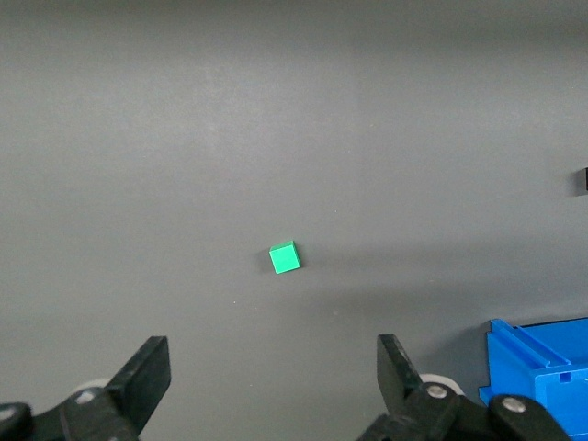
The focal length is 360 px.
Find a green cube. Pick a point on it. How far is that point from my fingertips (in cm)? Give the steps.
Where the fingertips would meet: at (274, 359), depth ≈ 16.4 cm
Green cube: at (282, 253), depth ≈ 52.0 cm
Forward = object depth - fingertip depth = 52.0 - 16.4 = 35.6 cm
Right of the fingertips ≈ -1.1 cm
Down from the fingertips ≈ -2.1 cm
Distance = sqrt(forward^2 + right^2 + down^2) = sqrt(35.6^2 + (-1.1)^2 + (-2.1)^2) = 35.7 cm
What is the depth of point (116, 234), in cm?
54.7
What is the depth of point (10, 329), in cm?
56.8
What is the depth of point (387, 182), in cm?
53.8
